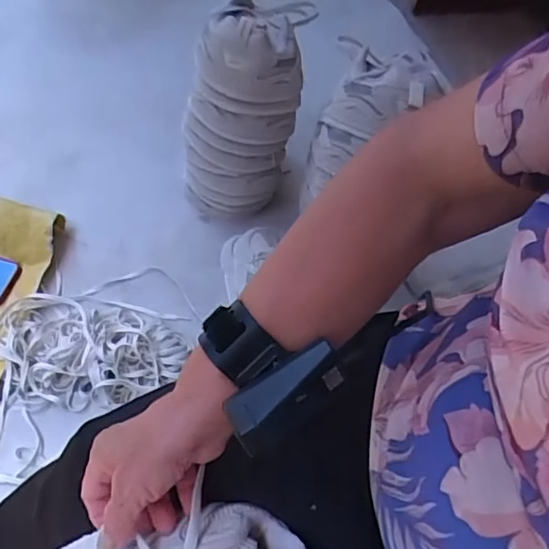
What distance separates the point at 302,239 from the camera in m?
0.336

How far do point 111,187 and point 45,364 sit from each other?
0.427 metres

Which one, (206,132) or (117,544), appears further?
(206,132)

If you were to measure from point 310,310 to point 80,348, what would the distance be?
1.804 feet

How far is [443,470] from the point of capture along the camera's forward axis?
312 mm

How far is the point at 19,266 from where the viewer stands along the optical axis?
91.5 cm

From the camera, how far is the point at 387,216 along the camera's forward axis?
31.5 cm

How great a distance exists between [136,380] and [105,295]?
0.582 ft

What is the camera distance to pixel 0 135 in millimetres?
1071

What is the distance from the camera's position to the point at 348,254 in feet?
1.066

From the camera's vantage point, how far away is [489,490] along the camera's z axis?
289mm

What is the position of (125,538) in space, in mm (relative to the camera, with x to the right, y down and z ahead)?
(-95, 168, 353)

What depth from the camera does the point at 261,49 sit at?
66.7 centimetres

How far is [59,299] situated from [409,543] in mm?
698

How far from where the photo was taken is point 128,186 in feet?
3.544

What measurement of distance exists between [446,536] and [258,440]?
11.4 centimetres

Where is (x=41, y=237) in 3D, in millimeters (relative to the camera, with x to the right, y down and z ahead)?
(-382, -61, 900)

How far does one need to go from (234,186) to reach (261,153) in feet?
0.304

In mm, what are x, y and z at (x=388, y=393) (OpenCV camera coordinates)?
(78, 82, 387)

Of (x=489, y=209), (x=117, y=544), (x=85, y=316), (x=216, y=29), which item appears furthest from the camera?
(x=85, y=316)

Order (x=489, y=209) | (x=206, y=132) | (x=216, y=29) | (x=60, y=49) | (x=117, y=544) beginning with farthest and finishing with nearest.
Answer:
(x=60, y=49), (x=206, y=132), (x=216, y=29), (x=117, y=544), (x=489, y=209)

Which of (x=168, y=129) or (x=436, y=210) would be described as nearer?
(x=436, y=210)
